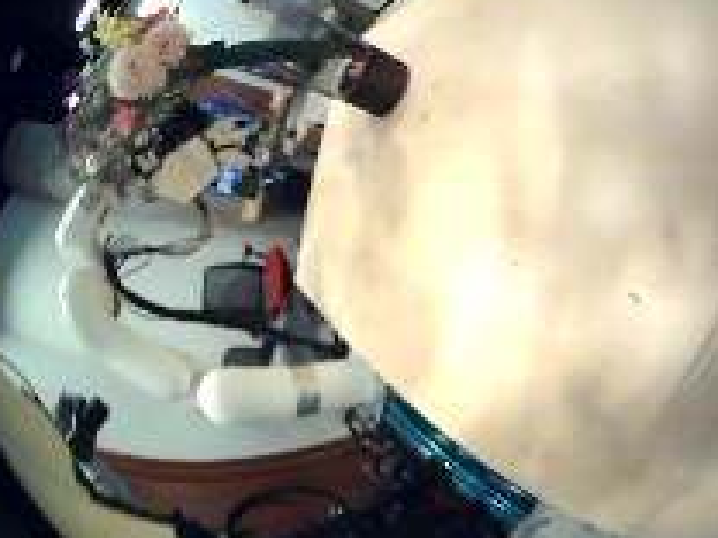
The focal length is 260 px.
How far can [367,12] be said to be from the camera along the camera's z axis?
190.0cm

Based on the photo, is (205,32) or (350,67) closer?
(350,67)

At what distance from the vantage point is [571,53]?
0.143 metres

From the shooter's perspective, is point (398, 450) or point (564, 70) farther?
point (398, 450)

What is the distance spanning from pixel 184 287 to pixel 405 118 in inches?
95.55

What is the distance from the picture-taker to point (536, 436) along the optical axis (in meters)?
0.198

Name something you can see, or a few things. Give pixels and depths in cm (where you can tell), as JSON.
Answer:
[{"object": "bouquet", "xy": [136, 67]}, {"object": "table", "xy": [609, 232], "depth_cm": 14.7}, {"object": "vase", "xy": [374, 81], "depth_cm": 35.2}]

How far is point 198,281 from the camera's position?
2235 mm

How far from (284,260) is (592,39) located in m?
2.116

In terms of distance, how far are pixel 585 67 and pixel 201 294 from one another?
8.656ft

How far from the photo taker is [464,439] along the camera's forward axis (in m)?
0.274

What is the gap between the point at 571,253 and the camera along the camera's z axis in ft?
0.584

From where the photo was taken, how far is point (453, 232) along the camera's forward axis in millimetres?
295

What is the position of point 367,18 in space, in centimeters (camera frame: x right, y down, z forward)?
(-3.6, -268.0, 200.2)

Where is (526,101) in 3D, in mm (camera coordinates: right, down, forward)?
(176, -175, 200)

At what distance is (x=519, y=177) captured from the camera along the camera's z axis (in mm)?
218

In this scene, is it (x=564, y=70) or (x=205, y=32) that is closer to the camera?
(x=564, y=70)

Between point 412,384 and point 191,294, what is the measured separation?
2358mm
